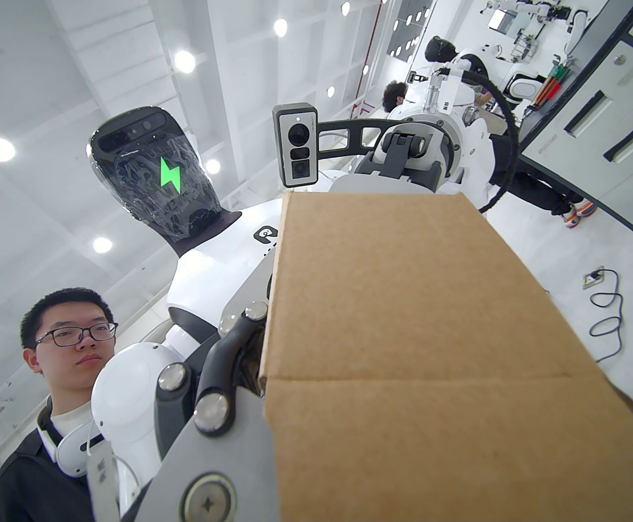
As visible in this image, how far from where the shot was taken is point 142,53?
121.62 inches

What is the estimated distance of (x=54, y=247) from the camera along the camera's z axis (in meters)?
3.545

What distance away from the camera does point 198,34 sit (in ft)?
11.181

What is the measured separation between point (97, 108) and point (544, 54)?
294.70 inches

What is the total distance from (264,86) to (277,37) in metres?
0.828

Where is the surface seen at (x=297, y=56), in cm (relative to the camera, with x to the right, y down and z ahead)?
(-13.2, -395.3, 457.2)

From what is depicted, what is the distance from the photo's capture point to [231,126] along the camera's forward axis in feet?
13.930

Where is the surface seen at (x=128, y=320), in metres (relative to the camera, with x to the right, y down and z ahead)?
(-3.588, 1.331, 4.839)

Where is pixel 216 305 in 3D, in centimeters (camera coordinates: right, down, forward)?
(-11.5, 6.7, 31.4)

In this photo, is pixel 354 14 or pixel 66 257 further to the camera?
pixel 354 14

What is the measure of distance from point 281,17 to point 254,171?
9.151 feet

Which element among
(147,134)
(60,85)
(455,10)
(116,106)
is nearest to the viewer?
(147,134)

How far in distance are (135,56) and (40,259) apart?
330.1 cm

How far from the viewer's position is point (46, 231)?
3361 millimetres

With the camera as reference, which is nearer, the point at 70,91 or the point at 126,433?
the point at 126,433

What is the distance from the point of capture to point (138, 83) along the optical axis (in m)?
3.267

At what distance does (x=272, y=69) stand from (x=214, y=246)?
533.7cm

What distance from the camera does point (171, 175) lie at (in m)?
0.396

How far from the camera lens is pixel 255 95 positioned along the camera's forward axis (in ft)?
14.437

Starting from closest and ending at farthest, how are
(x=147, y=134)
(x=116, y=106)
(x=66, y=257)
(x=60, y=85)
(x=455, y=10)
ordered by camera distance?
(x=147, y=134)
(x=60, y=85)
(x=116, y=106)
(x=66, y=257)
(x=455, y=10)

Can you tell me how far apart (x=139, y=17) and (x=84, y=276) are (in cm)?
406.0

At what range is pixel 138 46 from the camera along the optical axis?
3025mm

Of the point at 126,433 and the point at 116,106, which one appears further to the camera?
the point at 116,106
